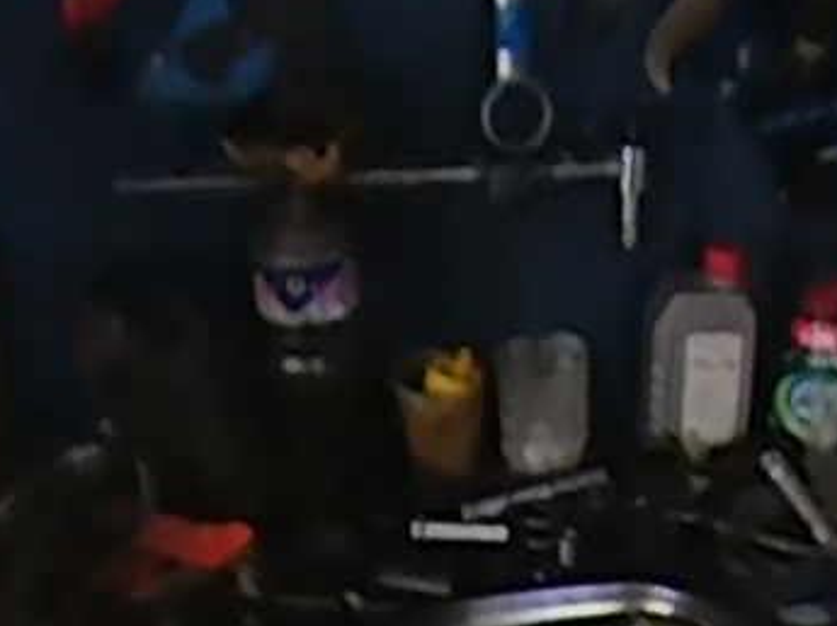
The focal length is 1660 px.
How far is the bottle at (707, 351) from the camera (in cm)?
128.5
